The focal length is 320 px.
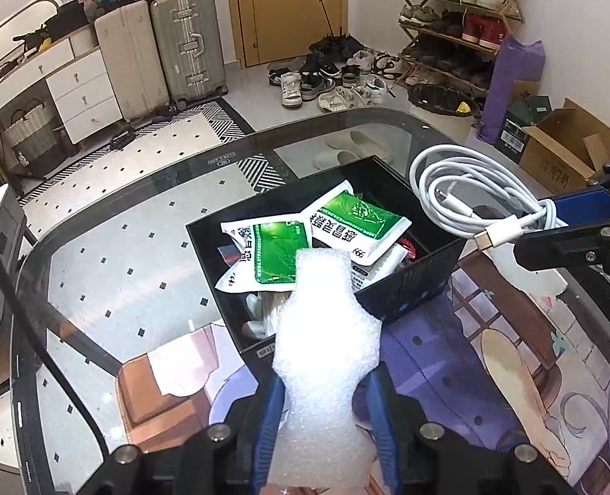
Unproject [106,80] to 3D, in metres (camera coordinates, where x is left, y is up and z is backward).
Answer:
(1.082, 0.949, -1.306)

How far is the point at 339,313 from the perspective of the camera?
4.48 inches

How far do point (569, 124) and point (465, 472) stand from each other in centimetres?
159.0

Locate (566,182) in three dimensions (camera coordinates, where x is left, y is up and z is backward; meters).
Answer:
(-1.043, 0.312, -0.942)

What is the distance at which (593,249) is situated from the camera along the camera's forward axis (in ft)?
0.290

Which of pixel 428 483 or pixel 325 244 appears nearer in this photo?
pixel 428 483

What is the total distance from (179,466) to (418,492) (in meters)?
0.059

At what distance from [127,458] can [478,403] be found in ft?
0.761

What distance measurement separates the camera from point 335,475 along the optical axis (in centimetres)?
8.6

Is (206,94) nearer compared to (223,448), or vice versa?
(223,448)

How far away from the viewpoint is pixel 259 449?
69 mm

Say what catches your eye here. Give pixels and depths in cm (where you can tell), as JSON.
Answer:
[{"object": "printed anime mat", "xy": [483, 386], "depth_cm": 20.1}, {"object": "black box", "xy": [414, 285], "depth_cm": 21.4}, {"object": "glass table", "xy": [133, 267]}, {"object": "coiled white cable", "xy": [471, 192]}]

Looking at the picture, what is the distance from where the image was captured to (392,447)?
6.9 cm

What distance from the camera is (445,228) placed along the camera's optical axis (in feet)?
0.457

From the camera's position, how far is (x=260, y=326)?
0.222 m

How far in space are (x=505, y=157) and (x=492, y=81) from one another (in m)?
0.367

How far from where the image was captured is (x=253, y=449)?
67 mm
